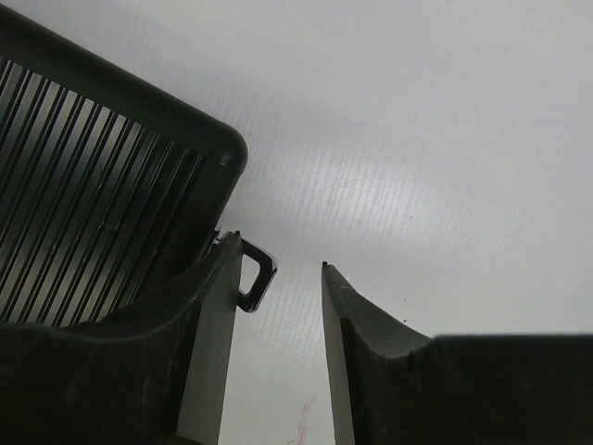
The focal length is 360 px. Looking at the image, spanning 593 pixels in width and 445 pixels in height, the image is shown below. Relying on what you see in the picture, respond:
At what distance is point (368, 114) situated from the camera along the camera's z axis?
20.9 cm

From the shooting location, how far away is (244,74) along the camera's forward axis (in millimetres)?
184

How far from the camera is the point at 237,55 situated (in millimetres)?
181

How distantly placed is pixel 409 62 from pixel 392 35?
0.018m

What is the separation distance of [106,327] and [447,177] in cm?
21.8

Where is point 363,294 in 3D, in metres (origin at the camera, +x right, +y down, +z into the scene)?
(0.042, 0.044, 0.237)

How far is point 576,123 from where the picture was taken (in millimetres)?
258

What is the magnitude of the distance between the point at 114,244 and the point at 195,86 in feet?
0.306

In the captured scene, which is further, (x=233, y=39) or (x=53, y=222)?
(x=233, y=39)

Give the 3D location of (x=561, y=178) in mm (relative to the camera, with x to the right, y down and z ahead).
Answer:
(194, -36, 265)

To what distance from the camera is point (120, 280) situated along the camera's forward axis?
12.9 centimetres

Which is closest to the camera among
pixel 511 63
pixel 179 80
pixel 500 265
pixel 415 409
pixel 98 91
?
pixel 415 409

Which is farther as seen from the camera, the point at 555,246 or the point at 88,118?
the point at 555,246

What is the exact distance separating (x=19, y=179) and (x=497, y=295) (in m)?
0.295

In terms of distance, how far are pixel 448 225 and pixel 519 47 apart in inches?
4.77

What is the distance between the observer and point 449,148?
0.231 meters

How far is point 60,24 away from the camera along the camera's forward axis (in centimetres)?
15.7

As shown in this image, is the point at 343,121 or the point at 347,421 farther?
the point at 343,121

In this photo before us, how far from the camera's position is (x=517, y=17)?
0.223 meters

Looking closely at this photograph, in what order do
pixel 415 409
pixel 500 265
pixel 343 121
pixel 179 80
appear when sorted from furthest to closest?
pixel 500 265, pixel 343 121, pixel 179 80, pixel 415 409

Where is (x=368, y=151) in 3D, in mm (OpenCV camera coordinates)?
(41, -45, 214)

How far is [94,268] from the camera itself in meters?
0.125

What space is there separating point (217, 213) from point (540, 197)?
24.5 cm
